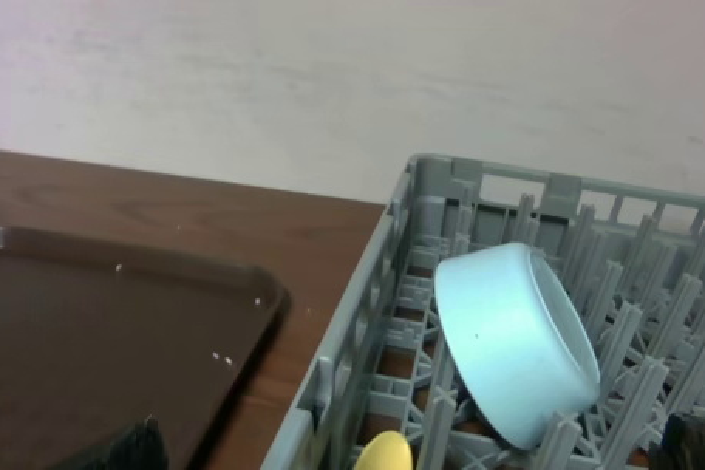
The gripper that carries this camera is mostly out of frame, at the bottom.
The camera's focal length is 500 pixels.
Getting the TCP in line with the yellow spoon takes 1.0 cm to the left and 12.2 cm down.
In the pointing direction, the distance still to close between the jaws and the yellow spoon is 11.9 cm.
